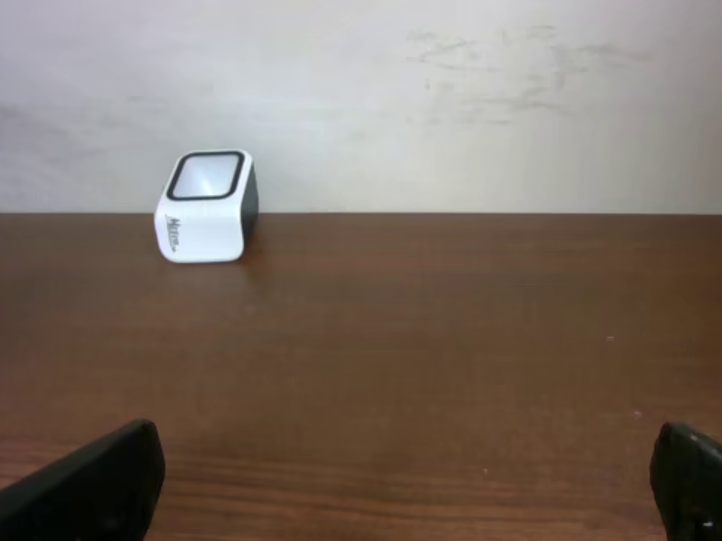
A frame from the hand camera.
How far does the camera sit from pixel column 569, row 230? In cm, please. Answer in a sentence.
Looking through the camera, pixel column 569, row 230 is about 55.6 cm away.
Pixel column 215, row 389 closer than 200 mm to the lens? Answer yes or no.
No
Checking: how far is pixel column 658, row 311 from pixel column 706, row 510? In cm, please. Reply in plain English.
Straight-line distance, pixel column 658, row 311 to pixel column 706, row 510: 39.1 cm.
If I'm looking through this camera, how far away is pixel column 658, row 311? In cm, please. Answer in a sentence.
The distance between the lens and pixel column 658, row 311 is 40.7 cm.
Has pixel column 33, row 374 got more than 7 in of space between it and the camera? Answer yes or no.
Yes
